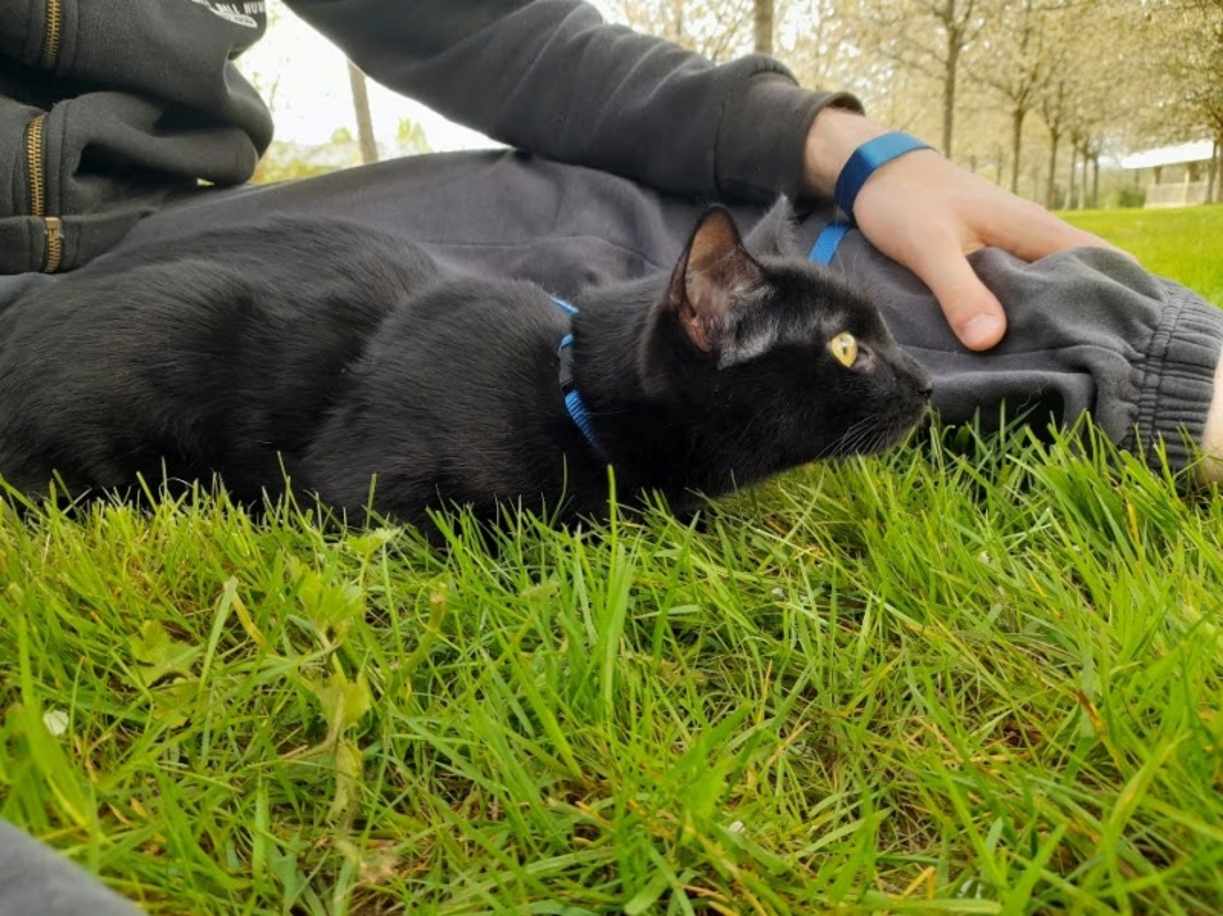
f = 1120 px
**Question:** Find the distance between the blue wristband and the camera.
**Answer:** 65.4 cm

